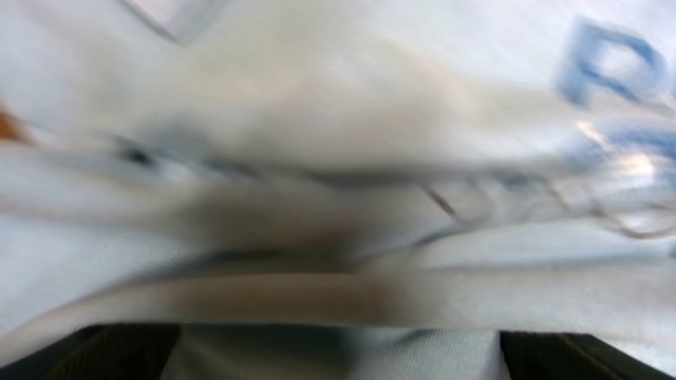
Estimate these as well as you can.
Looking at the image, is the white tag near 174,16 situated on the gripper's left or right? left
wrist camera: gripper needs up or down to point at the white tag near 174,16? up
Given the gripper's current pointing direction, how far ahead of the fingertips is the white tag near 174,16? Use centimeters. Digits only. 5.1
